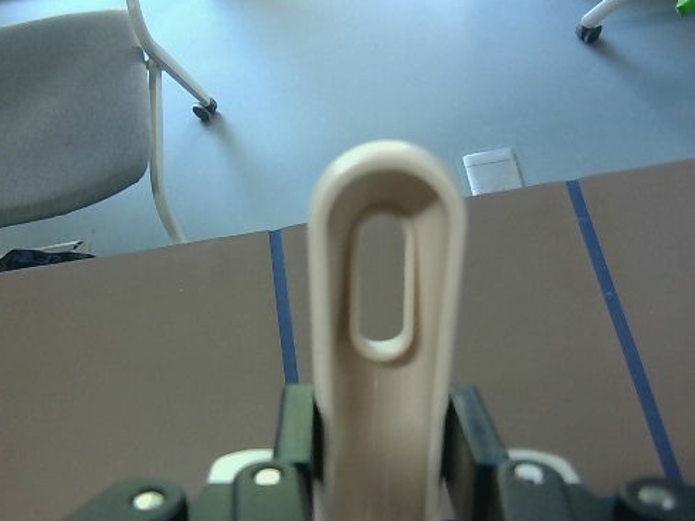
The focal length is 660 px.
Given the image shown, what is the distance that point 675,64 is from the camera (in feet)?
4.603

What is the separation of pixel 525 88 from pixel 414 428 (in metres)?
1.373

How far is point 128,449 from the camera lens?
18.56 inches

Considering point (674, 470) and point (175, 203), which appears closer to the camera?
point (674, 470)

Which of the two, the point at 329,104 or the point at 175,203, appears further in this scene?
the point at 329,104

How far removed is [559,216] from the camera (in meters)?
0.529

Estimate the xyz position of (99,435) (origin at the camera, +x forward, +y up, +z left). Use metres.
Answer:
(0.478, -0.129, 0.184)

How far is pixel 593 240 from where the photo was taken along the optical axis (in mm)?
515

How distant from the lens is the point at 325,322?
140 mm

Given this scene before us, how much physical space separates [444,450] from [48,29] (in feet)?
3.814

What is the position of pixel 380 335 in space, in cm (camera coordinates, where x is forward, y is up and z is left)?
(48.4, -5.6, -2.5)

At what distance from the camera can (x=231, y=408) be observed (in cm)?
47.9

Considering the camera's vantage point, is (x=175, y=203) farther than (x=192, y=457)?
Yes

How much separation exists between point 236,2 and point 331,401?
5.507 feet

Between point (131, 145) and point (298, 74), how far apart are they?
631 mm

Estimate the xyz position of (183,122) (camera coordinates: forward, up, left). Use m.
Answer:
(1.464, 0.307, 0.366)

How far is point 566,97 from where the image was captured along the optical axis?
1385mm

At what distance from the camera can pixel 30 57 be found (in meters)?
1.064

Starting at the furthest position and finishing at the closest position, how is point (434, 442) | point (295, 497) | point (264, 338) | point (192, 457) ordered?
1. point (264, 338)
2. point (192, 457)
3. point (434, 442)
4. point (295, 497)

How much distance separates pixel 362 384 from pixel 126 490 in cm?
6.0

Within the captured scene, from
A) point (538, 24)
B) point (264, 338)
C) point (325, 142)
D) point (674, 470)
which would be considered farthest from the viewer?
point (538, 24)

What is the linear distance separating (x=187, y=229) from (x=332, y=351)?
1221mm

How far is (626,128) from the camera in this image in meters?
1.327
